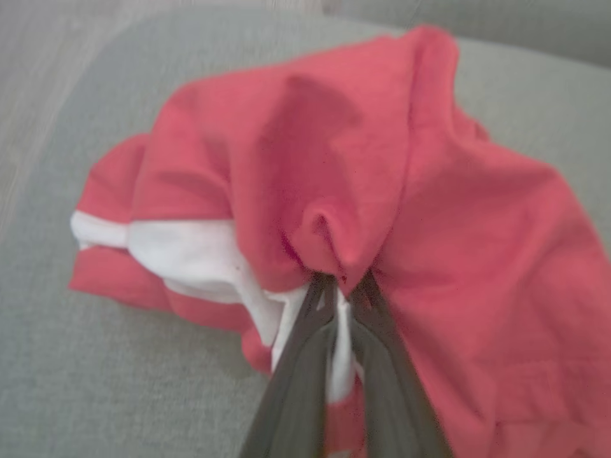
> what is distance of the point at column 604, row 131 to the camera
18.7 cm
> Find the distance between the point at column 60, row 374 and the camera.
13.0 cm
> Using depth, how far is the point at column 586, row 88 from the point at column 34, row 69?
88.4 cm
